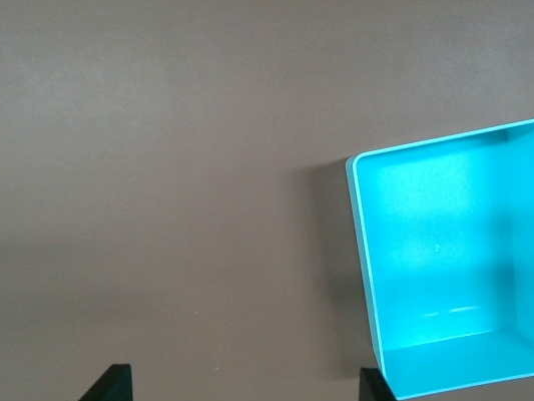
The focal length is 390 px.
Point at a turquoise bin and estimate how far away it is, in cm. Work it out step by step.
Position in the image: (463, 216)
Edges: (455, 134), (493, 382)
Span in the image = √((493 - 455)² + (382 - 134)²) = 251 px
True span ≈ 33.0 cm
Distance from the camera = focal length × true span / span in the image = 390 × 33.0 / 251 = 51.3 cm
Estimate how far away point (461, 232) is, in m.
0.553
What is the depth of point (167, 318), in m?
0.578
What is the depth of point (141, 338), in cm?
58.5
